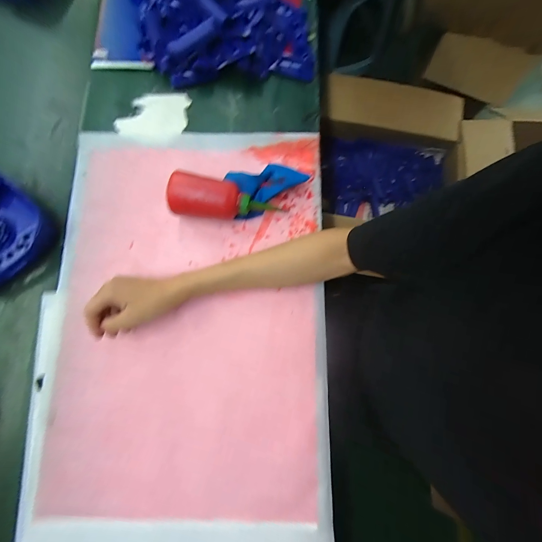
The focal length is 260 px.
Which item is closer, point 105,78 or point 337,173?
point 105,78

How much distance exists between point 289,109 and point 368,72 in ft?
3.620

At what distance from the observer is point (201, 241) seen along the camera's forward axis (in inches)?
15.67

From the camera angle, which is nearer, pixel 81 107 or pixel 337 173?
pixel 81 107

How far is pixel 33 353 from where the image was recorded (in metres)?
0.380

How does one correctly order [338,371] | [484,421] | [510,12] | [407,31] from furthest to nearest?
[407,31]
[510,12]
[338,371]
[484,421]

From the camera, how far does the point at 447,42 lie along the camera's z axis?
1074 mm

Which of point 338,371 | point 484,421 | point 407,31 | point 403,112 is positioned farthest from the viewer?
point 407,31

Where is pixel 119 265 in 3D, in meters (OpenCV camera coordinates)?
(-0.231, -0.008, 0.392)

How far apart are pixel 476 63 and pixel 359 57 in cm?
57.3

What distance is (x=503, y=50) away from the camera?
1.089 m

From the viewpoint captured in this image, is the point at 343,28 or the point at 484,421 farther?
the point at 343,28

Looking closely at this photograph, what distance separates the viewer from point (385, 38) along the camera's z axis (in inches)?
52.59

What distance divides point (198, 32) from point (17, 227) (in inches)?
16.71

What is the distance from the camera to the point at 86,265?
39.0cm

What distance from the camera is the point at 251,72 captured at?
44.2 cm

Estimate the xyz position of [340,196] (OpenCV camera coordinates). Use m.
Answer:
(0.263, -0.281, 0.975)

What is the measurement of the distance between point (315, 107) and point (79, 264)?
1.505ft

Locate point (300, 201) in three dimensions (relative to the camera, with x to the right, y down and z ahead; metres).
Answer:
(0.048, -0.112, 0.414)

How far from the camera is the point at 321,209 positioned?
1.355 ft

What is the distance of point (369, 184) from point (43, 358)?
1.039 meters

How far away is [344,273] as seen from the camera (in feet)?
1.130

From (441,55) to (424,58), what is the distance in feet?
1.439
